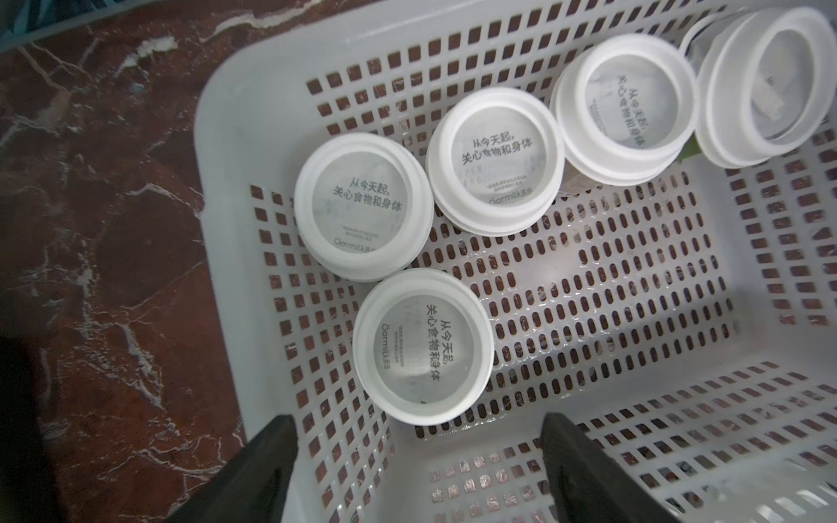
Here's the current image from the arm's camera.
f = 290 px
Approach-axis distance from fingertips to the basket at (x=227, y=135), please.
7.7 centimetres
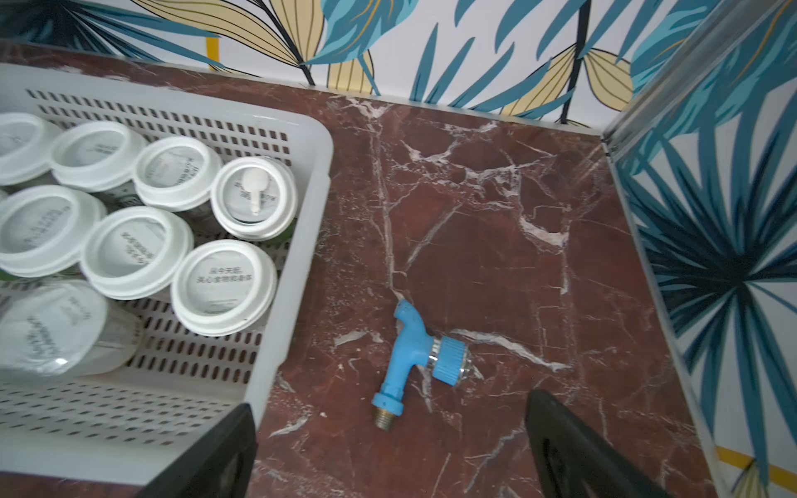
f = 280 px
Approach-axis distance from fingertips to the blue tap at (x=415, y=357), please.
12.9 centimetres
